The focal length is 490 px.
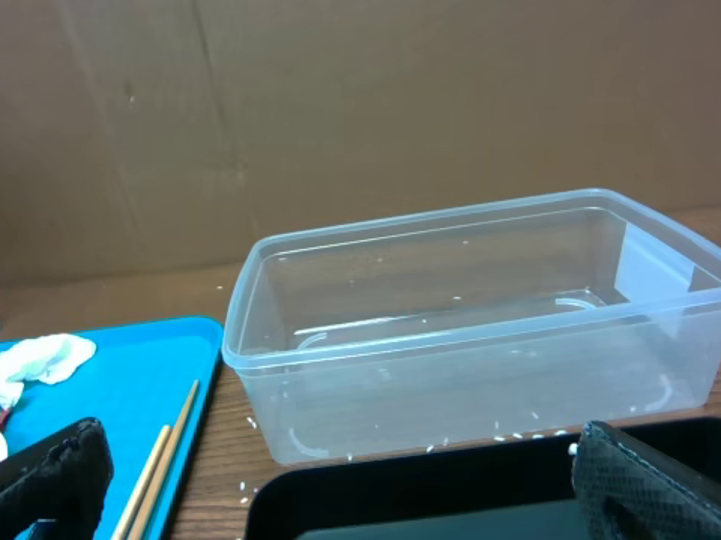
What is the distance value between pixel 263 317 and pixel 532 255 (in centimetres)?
24.6

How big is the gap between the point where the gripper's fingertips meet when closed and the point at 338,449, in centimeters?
24.2

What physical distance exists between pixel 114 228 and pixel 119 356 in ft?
0.759

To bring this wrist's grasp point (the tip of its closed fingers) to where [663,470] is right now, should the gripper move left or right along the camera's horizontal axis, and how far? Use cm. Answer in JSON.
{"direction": "right", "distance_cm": 4.9}

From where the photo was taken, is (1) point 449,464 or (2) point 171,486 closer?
(1) point 449,464

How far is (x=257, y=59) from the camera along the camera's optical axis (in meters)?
0.531

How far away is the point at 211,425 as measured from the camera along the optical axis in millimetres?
372

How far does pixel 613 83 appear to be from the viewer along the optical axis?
54.6 cm

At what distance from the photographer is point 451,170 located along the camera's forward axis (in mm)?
592

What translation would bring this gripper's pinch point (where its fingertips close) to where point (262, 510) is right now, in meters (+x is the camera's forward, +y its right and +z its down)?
(0.160, -0.048, 0.093)

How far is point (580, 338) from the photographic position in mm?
277

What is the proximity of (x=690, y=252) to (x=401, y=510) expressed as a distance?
9.83 inches

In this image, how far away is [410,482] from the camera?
267 millimetres

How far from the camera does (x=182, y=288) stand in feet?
1.950

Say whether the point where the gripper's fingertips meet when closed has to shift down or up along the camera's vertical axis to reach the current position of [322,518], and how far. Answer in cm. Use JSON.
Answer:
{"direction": "down", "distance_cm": 10.6}

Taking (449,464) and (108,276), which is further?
(108,276)

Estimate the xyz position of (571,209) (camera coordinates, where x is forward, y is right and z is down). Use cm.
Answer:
(42.8, 18.2, -5.3)

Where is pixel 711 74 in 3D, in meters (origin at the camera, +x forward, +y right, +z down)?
(0.541, 0.381, -0.213)

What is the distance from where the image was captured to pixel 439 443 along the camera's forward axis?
327 millimetres

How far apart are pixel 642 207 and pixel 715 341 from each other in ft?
0.417

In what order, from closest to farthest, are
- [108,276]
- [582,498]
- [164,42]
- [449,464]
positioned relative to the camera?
[582,498], [449,464], [164,42], [108,276]

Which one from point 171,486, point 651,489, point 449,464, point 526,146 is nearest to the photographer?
point 651,489

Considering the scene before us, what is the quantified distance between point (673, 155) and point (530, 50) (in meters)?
0.217

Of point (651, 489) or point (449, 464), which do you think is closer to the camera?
point (651, 489)

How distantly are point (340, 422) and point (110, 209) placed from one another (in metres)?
0.471

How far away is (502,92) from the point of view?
0.549 metres

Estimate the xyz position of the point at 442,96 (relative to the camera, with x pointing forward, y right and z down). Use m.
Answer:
(0.551, 0.092, -0.195)
